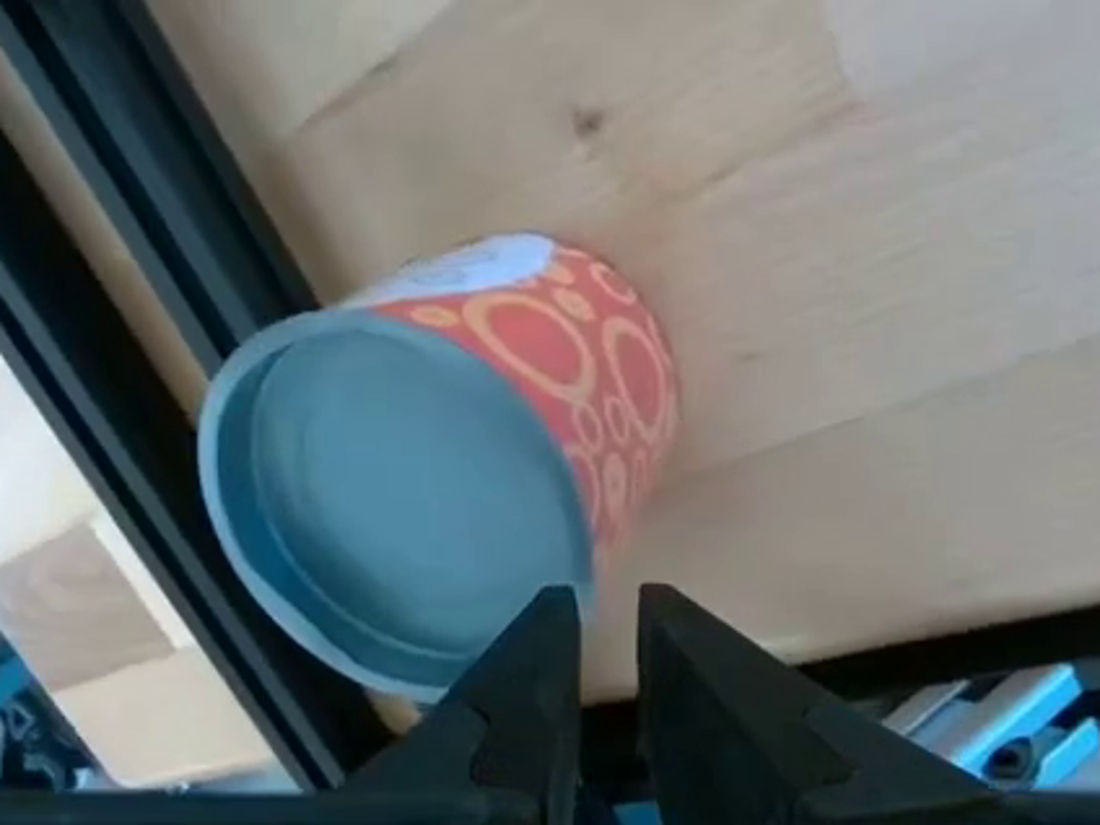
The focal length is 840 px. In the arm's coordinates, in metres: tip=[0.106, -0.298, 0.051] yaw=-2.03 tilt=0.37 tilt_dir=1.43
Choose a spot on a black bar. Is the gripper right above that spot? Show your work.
Black bar: at (92, 60)
Where the gripper would land: (666, 477)
Error right in the image: about -0.121 m
Error up in the image: about 0.067 m
Image right, in the arm's axes = (cos(yaw), sin(yaw)) = (cos(-2.03), sin(-2.03)) = (-0.443, -0.896)
Image up, in the arm's axes = (-sin(yaw), cos(yaw)) = (0.896, -0.443)
Move = error right * image right + error up * image up = -0.121 * (-0.443, -0.896) + 0.067 * (0.896, -0.443) = (0.114, 0.079) m
Goal = tip + move = (0.106, -0.298) + (0.114, 0.079) = (0.220, -0.219) m
Length of the move = sqrt(0.114^2 + 0.079^2) = 0.139 m
Lined up (within 0.02 m)? 0.139 >= 0.02, so no
